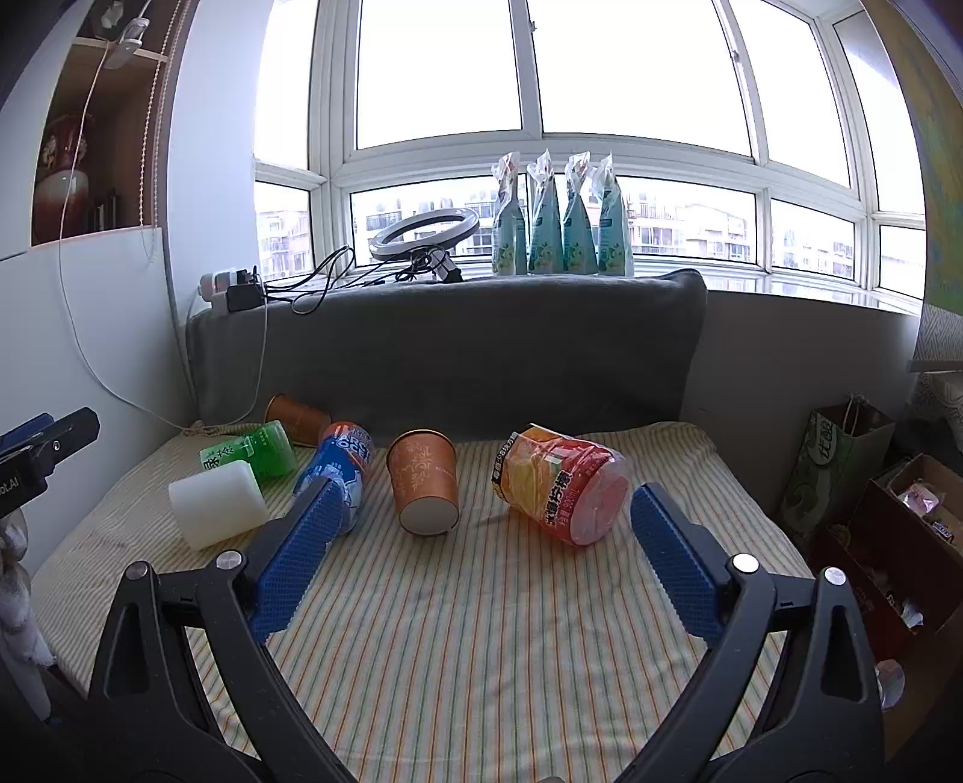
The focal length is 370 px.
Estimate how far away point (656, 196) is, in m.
1.069
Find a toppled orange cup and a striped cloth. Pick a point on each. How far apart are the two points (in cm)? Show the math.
Toppled orange cup: at (425, 482), depth ≈ 30.8 cm
Striped cloth: at (482, 633), depth ≈ 21.5 cm
Gap in the image plane ≈ 10.0 cm
Depth gap = 30.8 - 21.5 = 9.3 cm
Distance = √(gap in the image plane² + depth gap²) = √(10.0² + 9.3²) = 13.7 cm
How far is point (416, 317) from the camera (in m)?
0.462
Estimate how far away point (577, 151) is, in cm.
101.8
